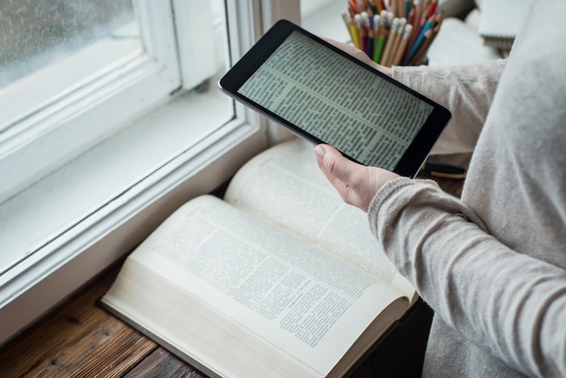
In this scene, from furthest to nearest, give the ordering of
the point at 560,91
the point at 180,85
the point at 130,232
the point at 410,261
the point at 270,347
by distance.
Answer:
the point at 180,85
the point at 130,232
the point at 270,347
the point at 410,261
the point at 560,91

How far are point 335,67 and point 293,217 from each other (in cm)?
23

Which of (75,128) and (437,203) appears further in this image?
(75,128)

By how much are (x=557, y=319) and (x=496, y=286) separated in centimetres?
5

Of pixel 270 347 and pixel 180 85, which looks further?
pixel 180 85

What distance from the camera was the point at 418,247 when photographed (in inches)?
22.6

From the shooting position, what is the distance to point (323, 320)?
729mm

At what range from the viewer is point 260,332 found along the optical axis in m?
0.73

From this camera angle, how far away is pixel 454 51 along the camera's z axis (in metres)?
1.14

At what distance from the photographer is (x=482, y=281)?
0.53m

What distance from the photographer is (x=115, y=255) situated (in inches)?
34.0

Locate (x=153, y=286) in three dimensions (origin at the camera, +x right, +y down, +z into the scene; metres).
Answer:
(-0.16, 0.12, 0.80)

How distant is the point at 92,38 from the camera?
87cm

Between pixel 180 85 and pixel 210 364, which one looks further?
pixel 180 85

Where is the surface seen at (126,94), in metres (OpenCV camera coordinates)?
(-0.23, -0.14, 0.96)

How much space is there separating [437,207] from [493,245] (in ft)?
0.22

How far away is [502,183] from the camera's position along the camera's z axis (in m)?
0.54

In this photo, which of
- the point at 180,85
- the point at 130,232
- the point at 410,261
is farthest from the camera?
the point at 180,85

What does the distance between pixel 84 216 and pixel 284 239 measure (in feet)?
0.87

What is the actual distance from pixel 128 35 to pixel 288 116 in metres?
0.36

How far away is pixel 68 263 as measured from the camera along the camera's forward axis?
2.60 ft

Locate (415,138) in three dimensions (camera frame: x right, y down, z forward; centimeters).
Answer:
(15, -6, 71)

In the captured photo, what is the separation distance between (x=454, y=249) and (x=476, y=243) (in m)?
0.02
